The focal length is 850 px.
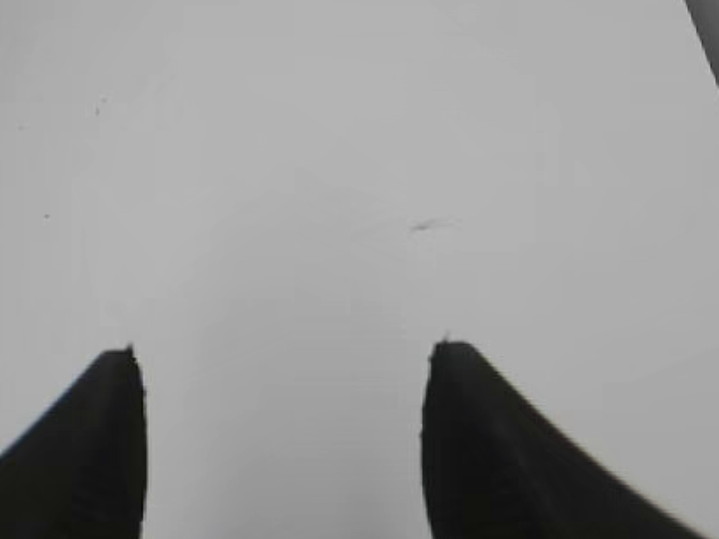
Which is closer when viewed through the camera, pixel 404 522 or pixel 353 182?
pixel 404 522

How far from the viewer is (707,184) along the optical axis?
1.480 feet

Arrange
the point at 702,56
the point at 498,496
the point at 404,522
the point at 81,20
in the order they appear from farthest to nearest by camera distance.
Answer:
1. the point at 702,56
2. the point at 81,20
3. the point at 404,522
4. the point at 498,496

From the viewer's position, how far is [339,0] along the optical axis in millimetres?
483

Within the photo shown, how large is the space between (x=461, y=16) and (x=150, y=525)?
32.6 cm

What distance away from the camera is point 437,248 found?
0.40 m

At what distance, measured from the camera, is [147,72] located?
432 mm

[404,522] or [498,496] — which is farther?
[404,522]

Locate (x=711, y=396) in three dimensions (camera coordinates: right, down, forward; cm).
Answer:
(15.0, 5.4, 38.5)

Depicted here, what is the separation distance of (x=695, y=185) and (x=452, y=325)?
16.0 centimetres

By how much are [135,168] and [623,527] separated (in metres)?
0.35

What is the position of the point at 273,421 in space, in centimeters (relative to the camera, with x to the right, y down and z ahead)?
(-3.5, 6.1, 34.5)

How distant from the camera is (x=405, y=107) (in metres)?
0.45

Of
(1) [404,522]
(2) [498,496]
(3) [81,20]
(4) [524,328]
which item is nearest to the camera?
(2) [498,496]

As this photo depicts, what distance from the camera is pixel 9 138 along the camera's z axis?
39.8 centimetres

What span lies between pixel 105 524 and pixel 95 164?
12.88 inches

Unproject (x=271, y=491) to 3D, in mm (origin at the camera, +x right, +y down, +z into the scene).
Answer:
(-34, 85, 331)

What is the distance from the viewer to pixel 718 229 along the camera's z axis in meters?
0.44

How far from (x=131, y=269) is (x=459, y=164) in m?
0.17

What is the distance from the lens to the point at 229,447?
1.105ft

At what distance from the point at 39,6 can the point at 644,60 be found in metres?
0.34

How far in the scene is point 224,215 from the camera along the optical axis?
394 mm

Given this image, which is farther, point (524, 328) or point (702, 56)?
point (702, 56)
